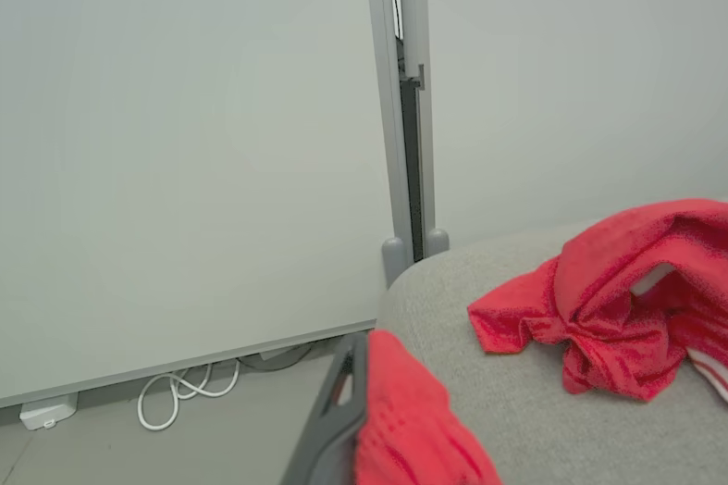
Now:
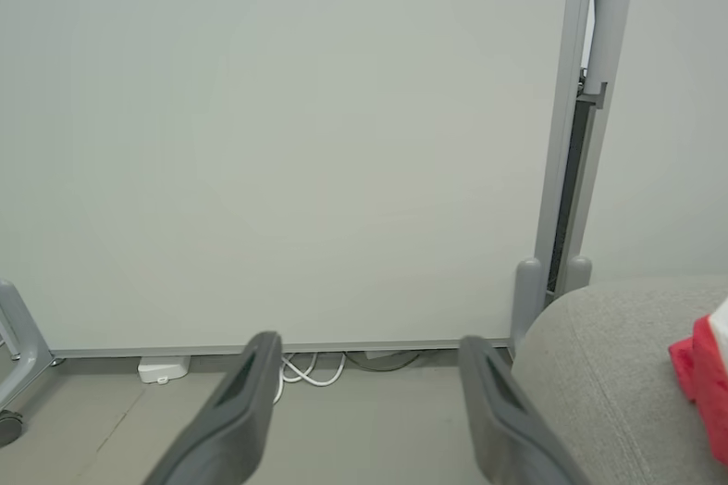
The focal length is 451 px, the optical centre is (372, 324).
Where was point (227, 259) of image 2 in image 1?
[87, 287]
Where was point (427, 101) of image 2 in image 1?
[256, 101]
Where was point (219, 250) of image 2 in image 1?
[77, 279]
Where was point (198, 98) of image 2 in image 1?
[15, 127]
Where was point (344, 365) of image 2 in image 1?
[239, 371]
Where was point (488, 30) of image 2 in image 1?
[299, 25]
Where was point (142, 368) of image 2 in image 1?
[25, 416]
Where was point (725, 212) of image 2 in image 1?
[555, 169]
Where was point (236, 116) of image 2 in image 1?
[60, 140]
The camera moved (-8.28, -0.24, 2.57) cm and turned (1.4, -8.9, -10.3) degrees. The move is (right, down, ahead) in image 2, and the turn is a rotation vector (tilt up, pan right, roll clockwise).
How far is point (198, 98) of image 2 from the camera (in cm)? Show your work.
Same point in image 1: (15, 127)
Lens distortion: too large to triangulate
Depth by eye ~ 62.7 cm
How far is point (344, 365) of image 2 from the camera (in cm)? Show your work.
Same point in image 1: (239, 371)
Lens distortion: small
Without the rotation = (239, 371) rotated by (-1.4, 8.9, 10.3) degrees = (305, 363)
Parallax in x = 305 - 344 = -39 px
Pixels from centre = 305 - 372 = -67 px
Depth = (focal length * move right - pixels from centre * move ahead) / parallax = (451 * (-8.28) - (-67) * 2.57) / (-39) = (-3734.28 - (-172.19)) / (-39) = -3562.09 / (-39) = 91.3 cm
